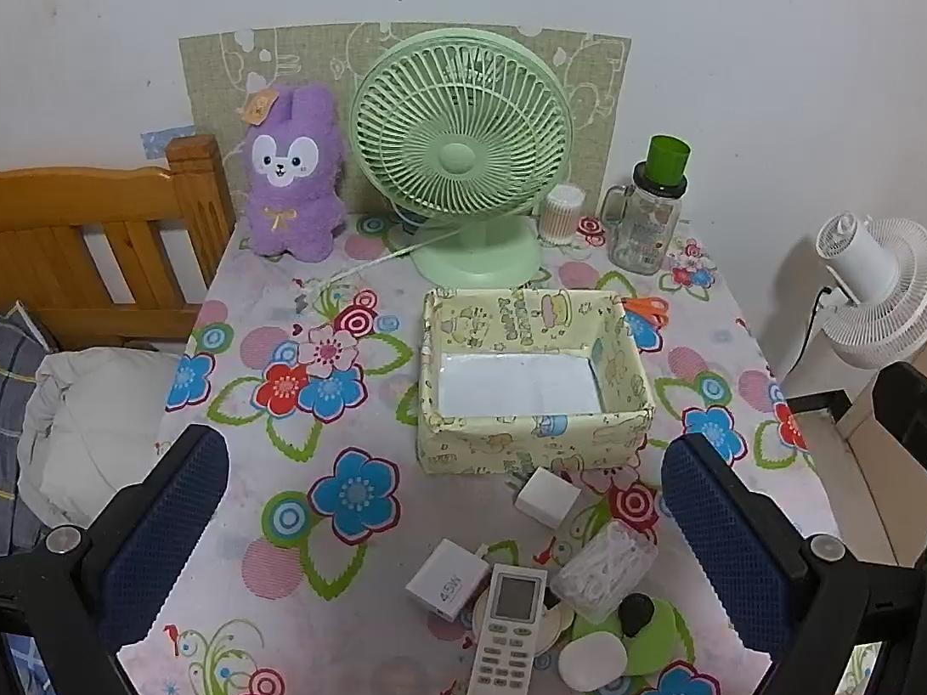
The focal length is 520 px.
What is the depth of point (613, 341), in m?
0.500
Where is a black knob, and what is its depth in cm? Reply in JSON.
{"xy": [637, 611], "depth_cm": 34.8}
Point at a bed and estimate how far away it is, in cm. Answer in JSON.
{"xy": [37, 239], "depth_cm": 71.8}
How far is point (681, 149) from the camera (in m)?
0.595
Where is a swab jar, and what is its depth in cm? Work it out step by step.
Position in the image: (560, 213)
Edges: (547, 244), (571, 184)
Size in pixels = √((571 − 547)² + (244 − 184)²) = 65 px
Real size ≈ 9.2 cm
Distance from the camera = focal length × real size ÷ size in pixels = 520 × 9.2 ÷ 65 = 73.6 cm
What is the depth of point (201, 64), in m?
0.601
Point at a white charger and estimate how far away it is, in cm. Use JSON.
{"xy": [447, 579], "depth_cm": 36.5}
